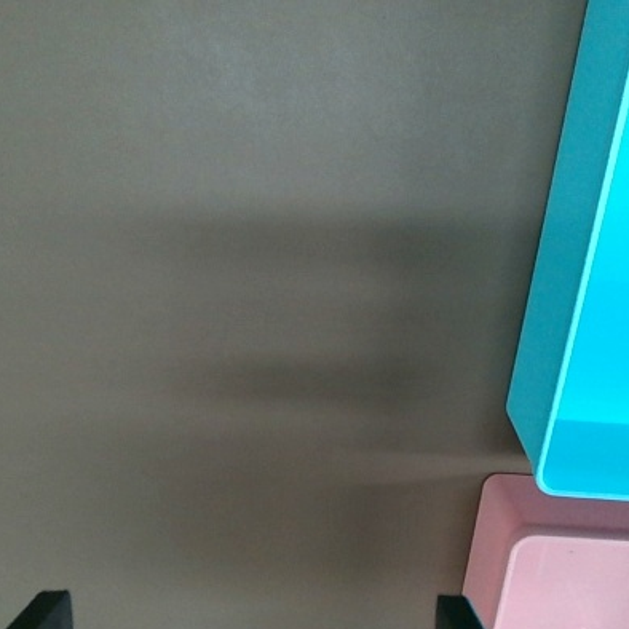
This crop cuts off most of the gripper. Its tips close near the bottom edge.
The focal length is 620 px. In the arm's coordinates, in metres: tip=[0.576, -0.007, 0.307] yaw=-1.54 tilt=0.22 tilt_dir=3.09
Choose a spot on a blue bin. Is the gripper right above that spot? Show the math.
Blue bin: pixel (585, 286)
Going straight down, the gripper lands at: (288, 326)
Error right in the image ≈ 0.171 m
Error up in the image ≈ 0.046 m
Image right, in the arm's axes = (cos(yaw), sin(yaw)) = (cos(-1.54), sin(-1.54)) = (0.031, -1.000)
Image up, in the arm's axes = (-sin(yaw), cos(yaw)) = (1.000, 0.031)
Move = error right × image right + error up × image up = 0.171 × (0.031, -1.000) + 0.046 × (1.000, 0.031) = (0.051, -0.170) m
New position = tip + move = (0.576, -0.007) + (0.051, -0.170) = (0.627, -0.177) m
Distance to move = √(0.051² + (-0.170)²) = 0.177 m
Lined up (within 0.02 m)? 0.177 ≥ 0.02, so no
